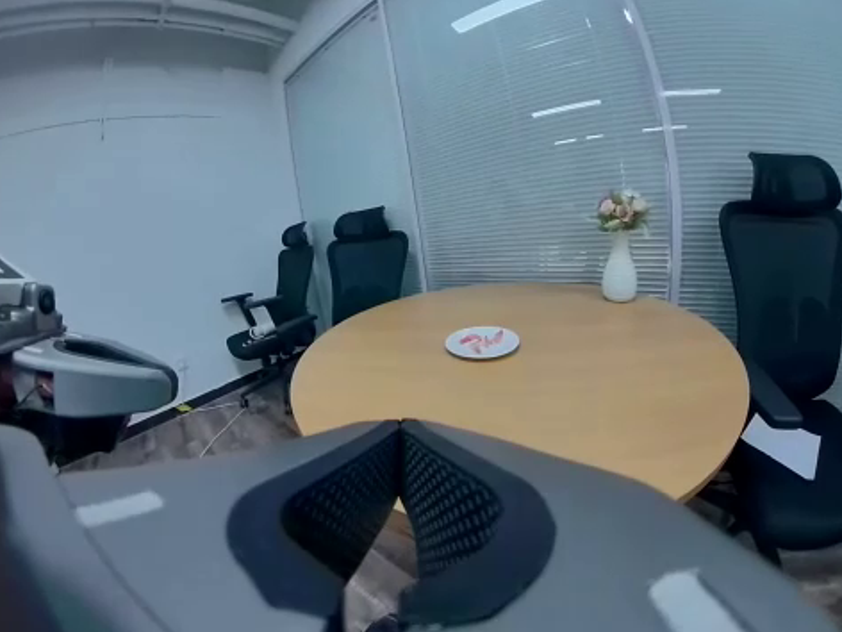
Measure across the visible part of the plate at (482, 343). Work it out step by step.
Real size: about 15.0 cm
Edge pixels: (445, 343), (518, 343)
Size in pixels = 518 - 445 = 73 px
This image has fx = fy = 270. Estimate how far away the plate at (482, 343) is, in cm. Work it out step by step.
Distance from the camera = focal length * real size / size in pixels = 270 * 15.0 / 73 = 55.5 cm
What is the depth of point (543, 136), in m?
0.87
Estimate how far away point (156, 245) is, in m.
1.47
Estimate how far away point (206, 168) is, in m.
1.64
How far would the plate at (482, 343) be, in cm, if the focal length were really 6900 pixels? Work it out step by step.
Distance from the camera = focal length * real size / size in pixels = 6900 * 15.0 / 73 = 1417.8 cm
